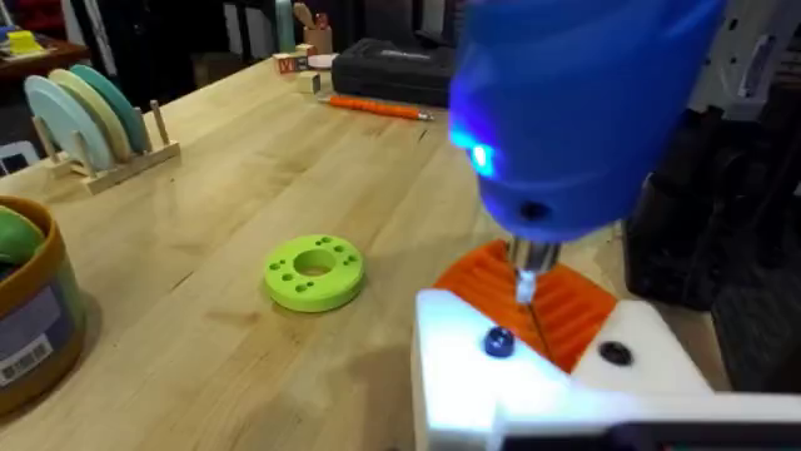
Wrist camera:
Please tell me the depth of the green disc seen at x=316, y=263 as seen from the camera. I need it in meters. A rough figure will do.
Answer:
approximately 0.42 m
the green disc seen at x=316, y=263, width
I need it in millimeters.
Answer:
approximately 83 mm
